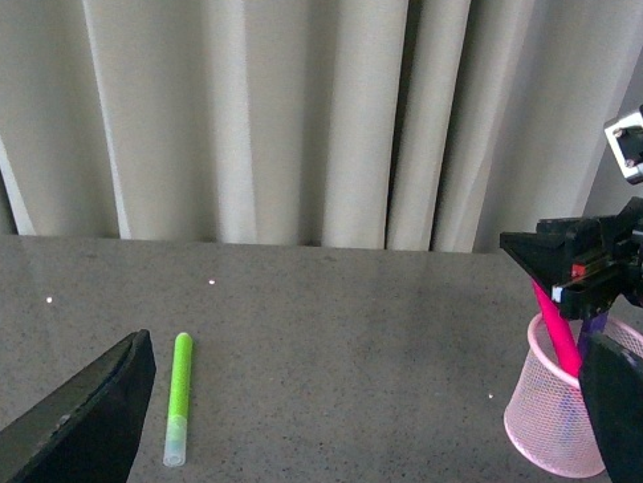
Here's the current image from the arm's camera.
For the spot at pixel <252, 441> and the spot at pixel <301, 124>, whose distance to the camera is larger?
=> the spot at pixel <301, 124>
For the spot at pixel <316, 398> and the spot at pixel <243, 201>, whose distance to the camera is larger?
=> the spot at pixel <243, 201>
For the spot at pixel <435, 409> and the spot at pixel <235, 181>, whose distance to the camera is larger?
=> the spot at pixel <235, 181>
